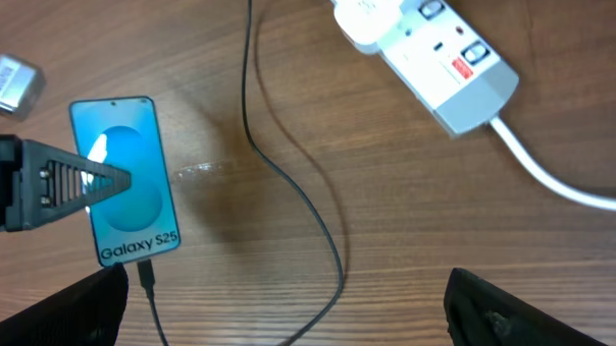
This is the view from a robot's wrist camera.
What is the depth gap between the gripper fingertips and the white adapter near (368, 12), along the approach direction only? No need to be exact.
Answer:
22 cm
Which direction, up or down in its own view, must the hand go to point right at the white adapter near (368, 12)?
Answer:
up
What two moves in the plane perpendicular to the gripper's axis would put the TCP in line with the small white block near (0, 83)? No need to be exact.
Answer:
22 cm to the left, 2 cm up
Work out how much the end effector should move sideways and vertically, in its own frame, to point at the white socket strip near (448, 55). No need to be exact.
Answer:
13 cm to the right, 4 cm up
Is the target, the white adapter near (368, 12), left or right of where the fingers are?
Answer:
right
